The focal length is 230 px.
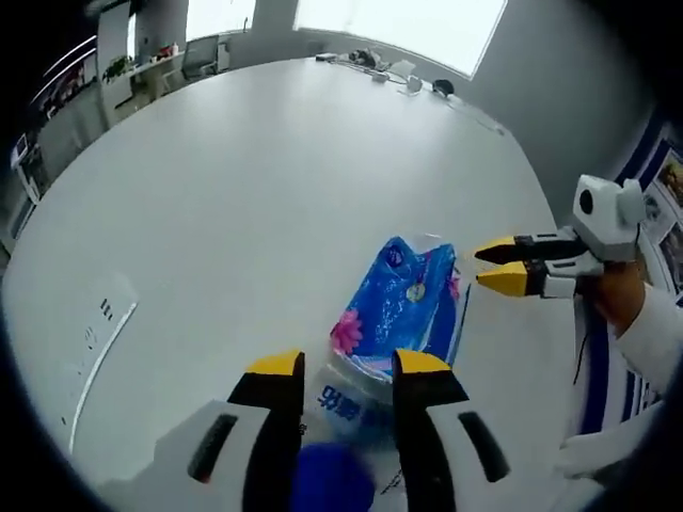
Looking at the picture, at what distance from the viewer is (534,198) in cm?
45.8

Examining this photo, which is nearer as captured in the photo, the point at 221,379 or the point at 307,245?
the point at 221,379

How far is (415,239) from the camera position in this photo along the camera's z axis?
25.1 centimetres

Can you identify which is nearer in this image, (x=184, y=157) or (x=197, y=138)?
(x=184, y=157)

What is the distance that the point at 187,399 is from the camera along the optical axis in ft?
0.37

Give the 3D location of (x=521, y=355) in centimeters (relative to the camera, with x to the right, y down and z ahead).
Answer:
(21.3, 12.6, 19.5)

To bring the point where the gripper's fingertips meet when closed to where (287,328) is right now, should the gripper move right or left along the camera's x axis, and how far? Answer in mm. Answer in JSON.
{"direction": "left", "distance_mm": 46}

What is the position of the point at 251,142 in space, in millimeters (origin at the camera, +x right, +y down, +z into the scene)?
(-148, -169, 289)

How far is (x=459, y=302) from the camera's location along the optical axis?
0.20 meters

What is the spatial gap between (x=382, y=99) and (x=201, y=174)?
1.765ft

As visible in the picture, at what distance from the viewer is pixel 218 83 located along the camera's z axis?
0.45m

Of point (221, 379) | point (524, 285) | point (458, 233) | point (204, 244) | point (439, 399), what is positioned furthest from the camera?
point (458, 233)

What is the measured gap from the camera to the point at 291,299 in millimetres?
182

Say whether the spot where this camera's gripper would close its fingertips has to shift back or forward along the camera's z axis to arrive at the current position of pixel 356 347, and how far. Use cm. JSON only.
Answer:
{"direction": "forward", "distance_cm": 3.7}

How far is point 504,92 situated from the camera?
1.08 metres

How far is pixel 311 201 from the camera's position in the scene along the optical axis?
0.808 feet

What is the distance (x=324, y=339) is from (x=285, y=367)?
7.9cm

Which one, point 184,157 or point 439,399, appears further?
point 184,157

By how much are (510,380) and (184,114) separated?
719mm

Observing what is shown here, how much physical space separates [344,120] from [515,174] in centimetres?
52.8

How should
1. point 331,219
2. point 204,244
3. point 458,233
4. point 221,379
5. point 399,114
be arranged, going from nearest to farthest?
point 221,379, point 204,244, point 331,219, point 458,233, point 399,114

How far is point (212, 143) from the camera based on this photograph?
0.27 metres

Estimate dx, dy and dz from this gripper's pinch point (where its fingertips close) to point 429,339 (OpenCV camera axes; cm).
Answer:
(6.5, 1.6, 3.3)

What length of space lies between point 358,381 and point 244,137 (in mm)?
358

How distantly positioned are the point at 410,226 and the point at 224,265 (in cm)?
20.6

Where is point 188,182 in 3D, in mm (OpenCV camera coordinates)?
(-204, -90, 223)

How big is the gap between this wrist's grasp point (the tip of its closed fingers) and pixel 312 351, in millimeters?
53
